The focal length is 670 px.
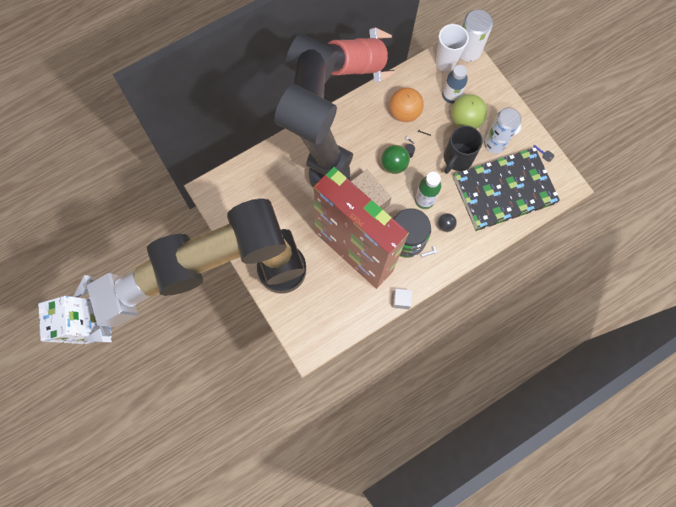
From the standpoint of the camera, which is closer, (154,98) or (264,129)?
(154,98)

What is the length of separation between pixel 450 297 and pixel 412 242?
737mm

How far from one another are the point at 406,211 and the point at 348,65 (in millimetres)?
325

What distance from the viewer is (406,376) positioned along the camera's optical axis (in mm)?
2041

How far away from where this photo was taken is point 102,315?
4.134ft

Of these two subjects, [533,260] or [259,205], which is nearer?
[259,205]

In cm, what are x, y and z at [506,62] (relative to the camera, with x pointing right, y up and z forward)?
(58.5, 66.2, 234.1)

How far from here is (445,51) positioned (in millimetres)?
1553

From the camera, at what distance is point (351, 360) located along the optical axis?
205.1 cm

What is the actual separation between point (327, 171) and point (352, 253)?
7.36 inches

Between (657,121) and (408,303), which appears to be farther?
(657,121)

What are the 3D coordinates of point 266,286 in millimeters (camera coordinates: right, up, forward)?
(-155, -72, 1463)

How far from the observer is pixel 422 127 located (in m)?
1.600

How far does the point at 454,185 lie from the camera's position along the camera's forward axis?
1.562 meters

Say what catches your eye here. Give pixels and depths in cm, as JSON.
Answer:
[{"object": "ball", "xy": [395, 159], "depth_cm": 150.7}, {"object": "bottle", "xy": [455, 84], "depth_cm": 154.1}, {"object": "box", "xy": [67, 320], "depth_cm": 125.1}, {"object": "jar", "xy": [416, 231], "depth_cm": 142.6}]

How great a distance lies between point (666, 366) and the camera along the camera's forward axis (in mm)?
2066

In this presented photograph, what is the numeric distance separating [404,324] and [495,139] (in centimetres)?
75.3

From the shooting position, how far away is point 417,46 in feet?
7.716
